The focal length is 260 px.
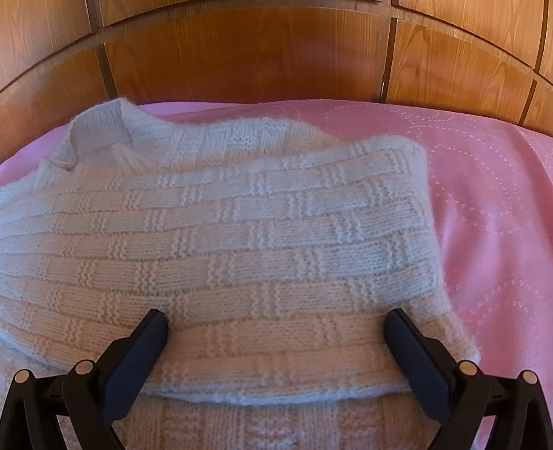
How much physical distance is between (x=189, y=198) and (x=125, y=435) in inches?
5.08

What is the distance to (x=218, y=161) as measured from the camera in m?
0.166

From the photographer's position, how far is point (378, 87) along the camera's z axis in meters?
0.312

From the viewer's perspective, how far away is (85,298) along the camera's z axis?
0.360 feet

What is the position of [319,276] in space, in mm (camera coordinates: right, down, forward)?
(19, 22, 113)

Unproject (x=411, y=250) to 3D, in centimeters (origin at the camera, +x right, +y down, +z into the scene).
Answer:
(6.2, 1.1, 10.9)

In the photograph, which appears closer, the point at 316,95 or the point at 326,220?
the point at 326,220

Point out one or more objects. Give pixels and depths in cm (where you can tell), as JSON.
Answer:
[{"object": "pink bedspread", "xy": [509, 232]}, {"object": "cream knitted sweater", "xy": [233, 232], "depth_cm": 12.8}]

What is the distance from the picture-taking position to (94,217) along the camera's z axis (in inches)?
5.61

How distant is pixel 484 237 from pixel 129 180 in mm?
259

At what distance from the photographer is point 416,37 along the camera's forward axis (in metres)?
0.246

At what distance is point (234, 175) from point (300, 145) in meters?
0.050

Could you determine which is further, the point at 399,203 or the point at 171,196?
the point at 171,196

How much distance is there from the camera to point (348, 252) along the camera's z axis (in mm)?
118

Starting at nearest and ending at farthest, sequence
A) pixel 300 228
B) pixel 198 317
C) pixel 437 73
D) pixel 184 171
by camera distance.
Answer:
pixel 198 317 → pixel 300 228 → pixel 184 171 → pixel 437 73

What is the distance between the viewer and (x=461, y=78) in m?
0.281

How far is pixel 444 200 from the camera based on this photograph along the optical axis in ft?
0.562

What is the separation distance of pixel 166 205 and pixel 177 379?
0.097m
